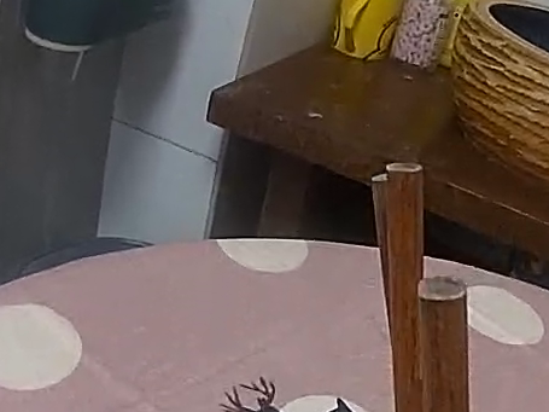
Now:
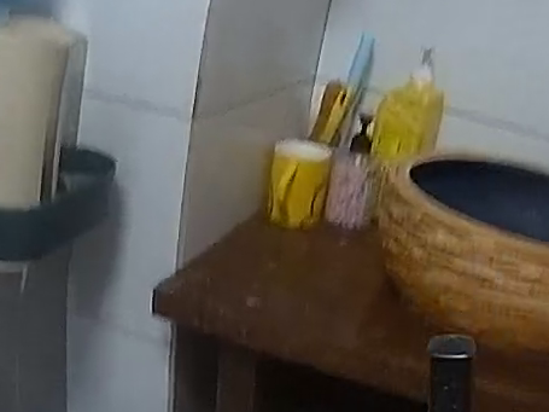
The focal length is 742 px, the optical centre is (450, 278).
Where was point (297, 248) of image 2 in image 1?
[361, 76]
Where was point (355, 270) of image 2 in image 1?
[419, 103]
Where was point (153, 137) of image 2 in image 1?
out of view
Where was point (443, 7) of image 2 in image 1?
out of view
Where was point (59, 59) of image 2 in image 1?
out of view
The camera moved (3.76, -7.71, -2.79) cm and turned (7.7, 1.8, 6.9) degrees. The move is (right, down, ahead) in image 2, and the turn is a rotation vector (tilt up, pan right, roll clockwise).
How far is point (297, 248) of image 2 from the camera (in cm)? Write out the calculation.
Match in image 1: (361, 76)
Lens distortion: too large to triangulate
Depth by eye ≈ 98.7 cm
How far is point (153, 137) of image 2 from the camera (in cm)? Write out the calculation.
Match in image 1: out of view, so can't triangulate
Depth by eye ≈ 80.6 cm
